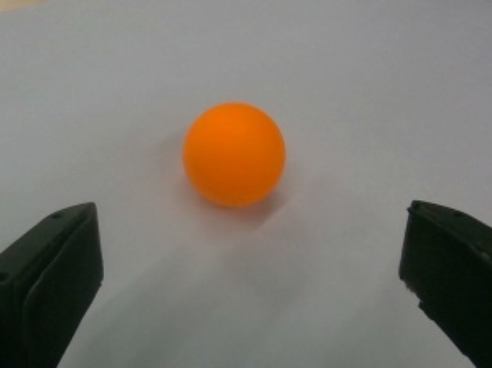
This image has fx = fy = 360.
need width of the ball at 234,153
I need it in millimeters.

Approx. 38 millimeters.

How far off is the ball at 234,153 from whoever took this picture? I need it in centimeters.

Approx. 12 centimeters.

